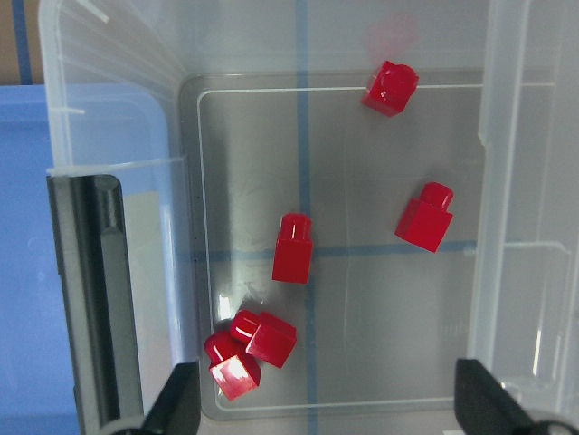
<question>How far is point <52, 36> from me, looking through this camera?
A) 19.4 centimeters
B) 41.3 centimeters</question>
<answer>A</answer>
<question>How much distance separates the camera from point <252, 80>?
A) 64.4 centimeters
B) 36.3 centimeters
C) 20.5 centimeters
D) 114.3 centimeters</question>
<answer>B</answer>
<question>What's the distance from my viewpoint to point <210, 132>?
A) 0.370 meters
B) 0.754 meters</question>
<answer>A</answer>
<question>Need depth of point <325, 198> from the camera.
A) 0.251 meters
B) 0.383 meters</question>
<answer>B</answer>
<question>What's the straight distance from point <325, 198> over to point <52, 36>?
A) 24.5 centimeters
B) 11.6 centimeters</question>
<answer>A</answer>
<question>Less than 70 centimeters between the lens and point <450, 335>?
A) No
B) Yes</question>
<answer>B</answer>
